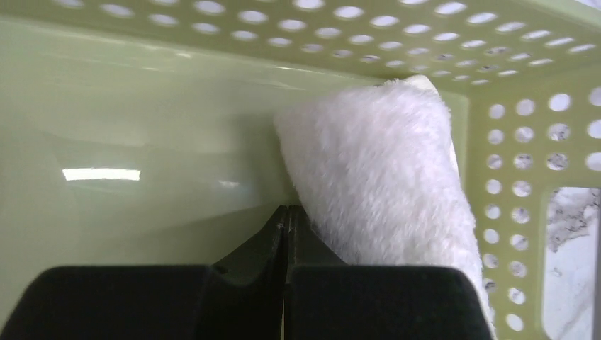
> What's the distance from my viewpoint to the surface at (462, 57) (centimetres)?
14.0 centimetres
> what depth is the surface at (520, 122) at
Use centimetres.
16.7 centimetres
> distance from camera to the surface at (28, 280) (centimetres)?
11.8 centimetres
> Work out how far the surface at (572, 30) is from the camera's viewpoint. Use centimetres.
11.4 centimetres
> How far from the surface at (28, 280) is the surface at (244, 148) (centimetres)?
9.9 centimetres
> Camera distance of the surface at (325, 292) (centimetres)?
3.2 centimetres
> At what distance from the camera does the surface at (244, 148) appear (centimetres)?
14.6 centimetres
